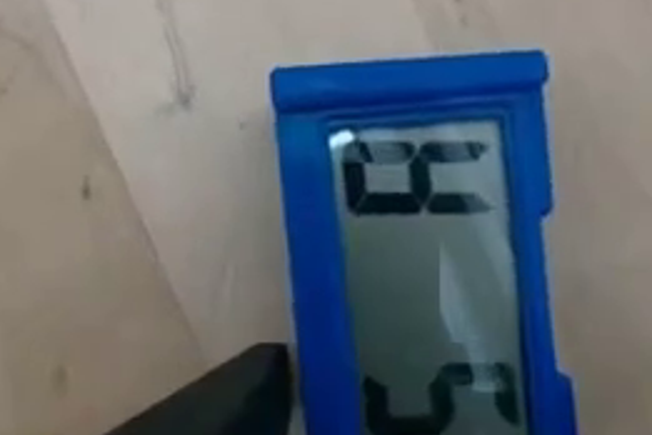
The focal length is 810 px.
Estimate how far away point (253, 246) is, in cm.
11.1
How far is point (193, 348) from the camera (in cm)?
10.9
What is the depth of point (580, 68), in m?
0.117
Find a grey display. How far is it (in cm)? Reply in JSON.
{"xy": [418, 173], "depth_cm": 9.5}
